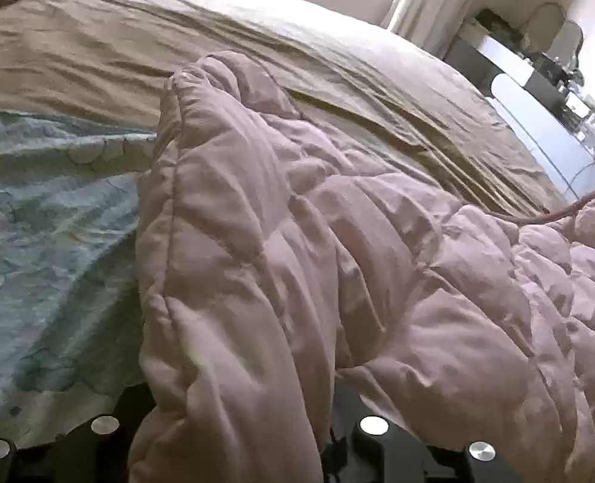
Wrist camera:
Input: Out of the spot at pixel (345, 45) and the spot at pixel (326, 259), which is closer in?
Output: The spot at pixel (326, 259)
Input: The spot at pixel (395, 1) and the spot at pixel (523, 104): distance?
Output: 1.127m
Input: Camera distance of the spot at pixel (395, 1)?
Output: 2.122m
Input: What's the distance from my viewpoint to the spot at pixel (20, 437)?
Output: 0.137m
